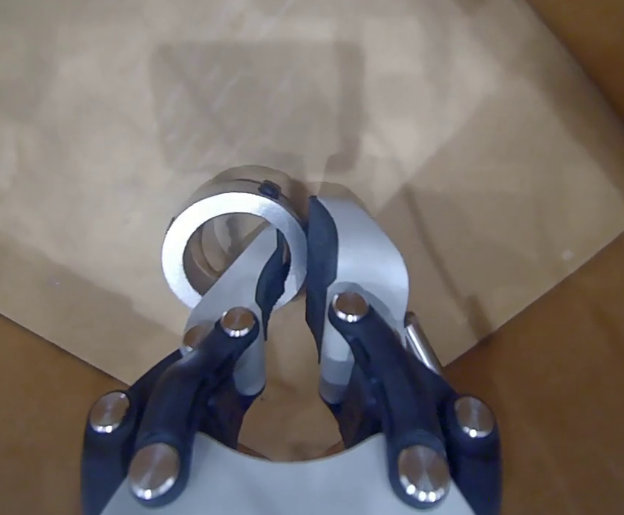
- How far is the spot at pixel (x=507, y=189) from me, looking through this camera, in millimeters? A rough figure will do. Reply in plain English.
- The camera is 125 millimeters from the spot at pixel (x=507, y=189).
- How far is the spot at pixel (x=389, y=336) from me, looking through this camera, in millimeters? A rough figure will do. Reply in plain English.
- The camera is 85 millimeters from the spot at pixel (x=389, y=336).
- How far is the spot at pixel (x=363, y=108) from me, looking through this camera, in millimeters? A rough figure will do. Reply in plain English.
- The camera is 110 millimeters from the spot at pixel (x=363, y=108).
- How far is the spot at pixel (x=38, y=122) from me, looking through this camera, in millimeters? A rough figure will do. Reply in plain English.
- The camera is 111 millimeters from the spot at pixel (x=38, y=122).
- How far is the spot at pixel (x=279, y=125) from me, looking through this camera, in millimeters? A rough figure will do. Reply in plain English.
- The camera is 113 millimeters from the spot at pixel (x=279, y=125).
- How far is the spot at pixel (x=4, y=484) from me, looking through this camera, in millimeters? A rough figure will do. Reply in plain English.
- The camera is 121 millimeters from the spot at pixel (x=4, y=484).
